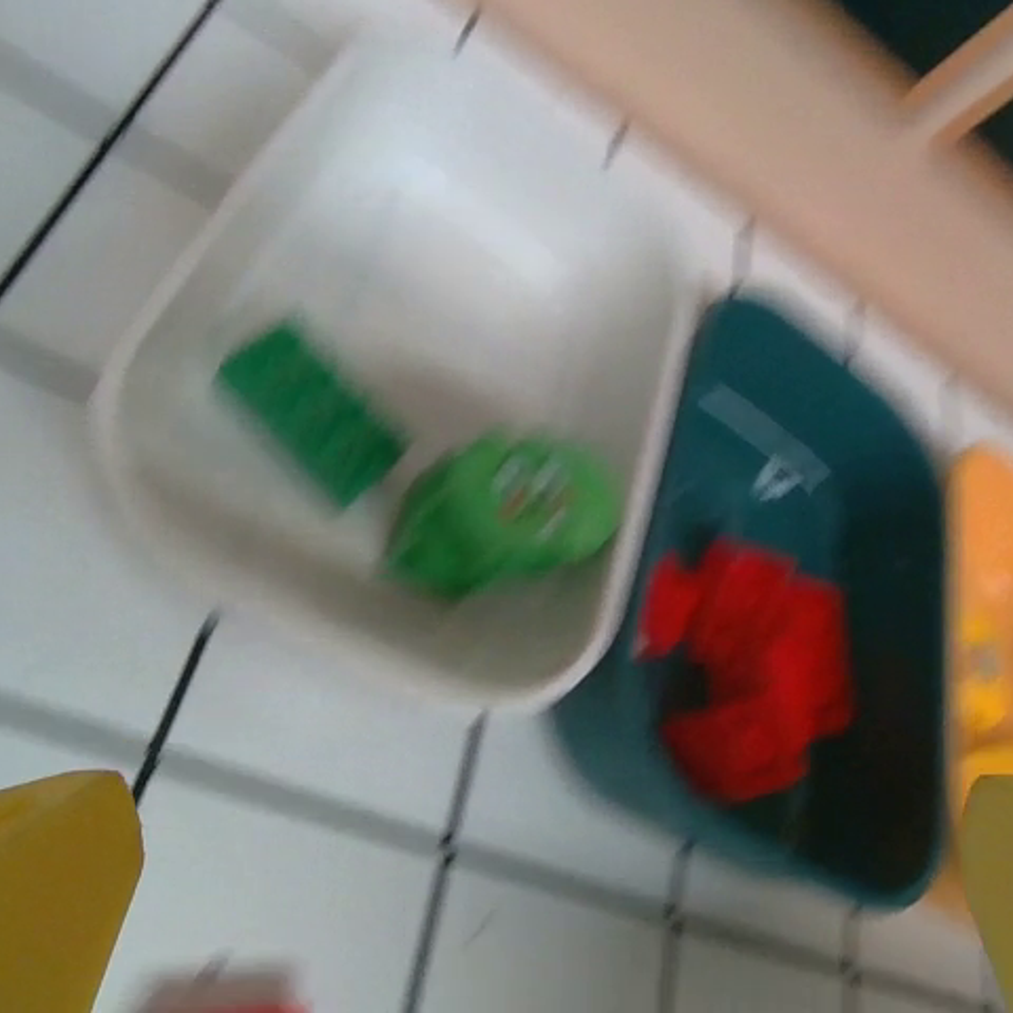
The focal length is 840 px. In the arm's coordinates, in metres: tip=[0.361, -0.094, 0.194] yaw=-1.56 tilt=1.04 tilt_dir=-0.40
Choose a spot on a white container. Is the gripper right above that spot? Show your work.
White container: pixel (182, 275)
Going straight down, the gripper lands at: (175, 871)
Offset right in the image ≈ -0.039 m
Offset up in the image ≈ 0.145 m
Image right, in the arm's axes = (cos(yaw), sin(yaw)) = (cos(-1.56), sin(-1.56)) = (0.011, -1.000)
Image up, in the arm's axes = (-sin(yaw), cos(yaw)) = (1.000, 0.011)
Move = offset right * image right + offset up * image up = -0.039 * (0.011, -1.000) + 0.145 * (1.000, 0.011) = (0.145, 0.041) m
New position = tip + move = (0.361, -0.094) + (0.145, 0.041) = (0.506, -0.053) m
Distance to move = sqrt(0.145^2 + 0.041^2) = 0.151 m
Lined up (within 0.02 m)? 0.151 >= 0.02, so no
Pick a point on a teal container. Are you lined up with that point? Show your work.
Teal container: pixel (878, 507)
Going straight down, the gripper lands at: (175, 871)
Offset right in the image ≈ 0.304 m
Offset up in the image ≈ 0.180 m
Image right, in the arm's axes = (cos(yaw), sin(yaw)) = (cos(-1.56), sin(-1.56)) = (0.011, -1.000)
Image up, in the arm's axes = (-sin(yaw), cos(yaw)) = (1.000, 0.011)
Move = offset right * image right + offset up * image up = 0.304 * (0.011, -1.000) + 0.180 * (1.000, 0.011) = (0.183, -0.302) m
New position = tip + move = (0.361, -0.094) + (0.183, -0.302) = (0.544, -0.396) m
Distance to move = sqrt(0.183^2 + (-0.302)^2) = 0.353 m
Lined up (within 0.02 m)? 0.353 >= 0.02, so no
